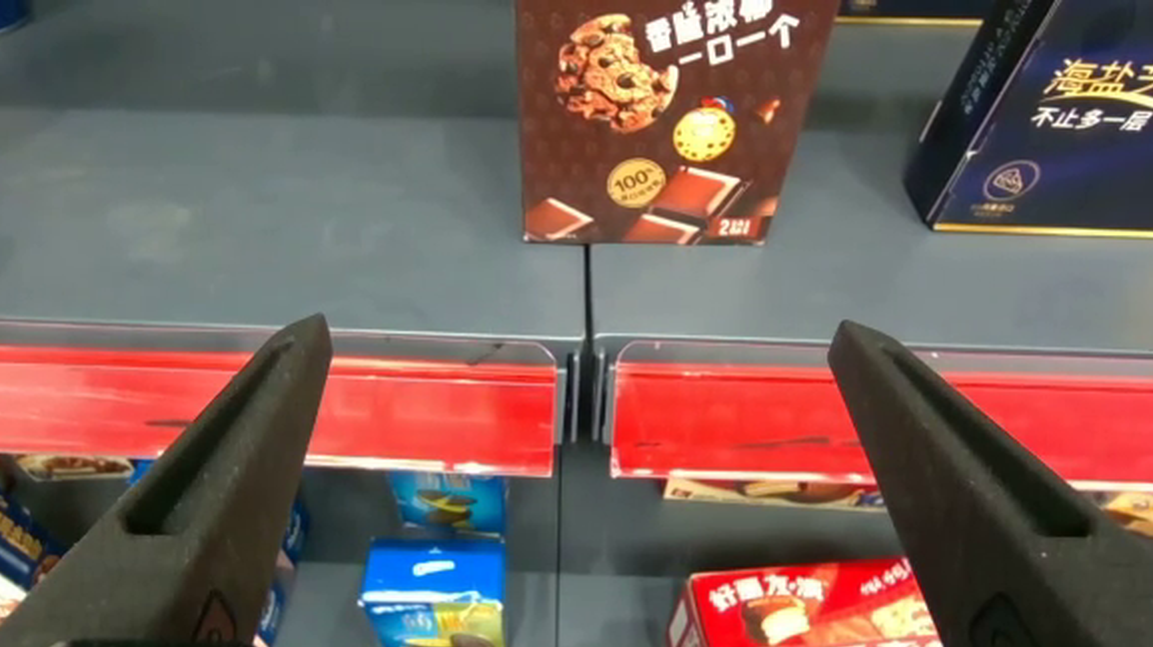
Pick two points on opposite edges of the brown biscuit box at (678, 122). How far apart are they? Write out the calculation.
Actual span ≈ 9.3 cm
Opposite edges: (520, 122), (802, 122)
Span in the image = 802 - 520 = 282 px
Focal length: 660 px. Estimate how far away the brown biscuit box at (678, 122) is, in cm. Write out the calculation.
Distance = focal length × actual span / span in the image = 660 × 9.3 / 282 = 21.8 cm
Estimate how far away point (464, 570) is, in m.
0.478
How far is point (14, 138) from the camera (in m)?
0.300
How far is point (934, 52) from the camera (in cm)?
34.3
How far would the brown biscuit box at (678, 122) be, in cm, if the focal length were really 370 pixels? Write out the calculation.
Distance = focal length × actual span / span in the image = 370 × 9.3 / 282 = 12.2 cm
